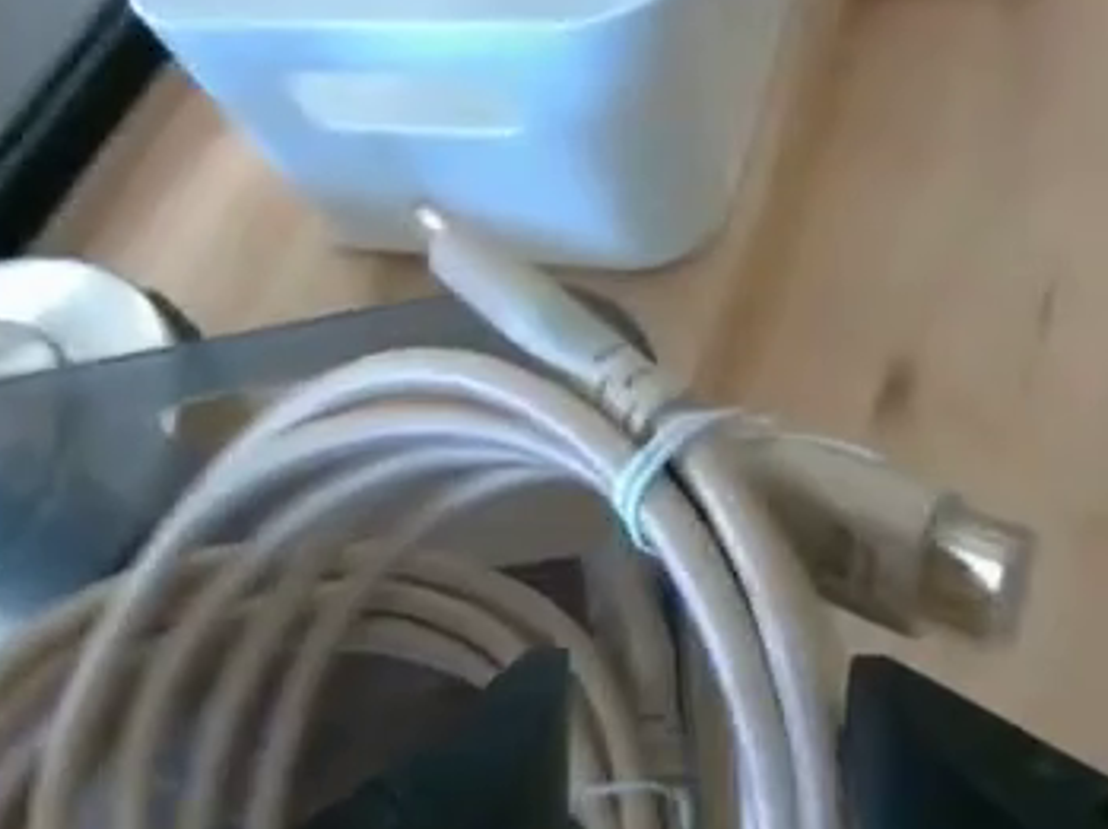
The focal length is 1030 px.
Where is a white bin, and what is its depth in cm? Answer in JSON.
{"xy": [503, 77], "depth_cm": 21.2}
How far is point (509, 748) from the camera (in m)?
0.082
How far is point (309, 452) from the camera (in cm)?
15.9
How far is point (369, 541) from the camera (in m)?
0.179
